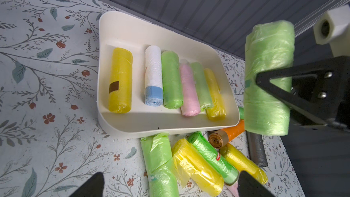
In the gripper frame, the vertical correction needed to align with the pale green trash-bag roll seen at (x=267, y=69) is 5 cm up.
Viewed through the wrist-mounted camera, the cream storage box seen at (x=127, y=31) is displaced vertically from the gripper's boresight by 8 cm up.
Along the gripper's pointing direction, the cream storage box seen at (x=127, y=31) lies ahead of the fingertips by 32 cm.
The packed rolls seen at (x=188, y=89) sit 28 cm from the gripper's fingertips.
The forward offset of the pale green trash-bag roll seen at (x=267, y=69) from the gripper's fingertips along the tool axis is 11 cm.
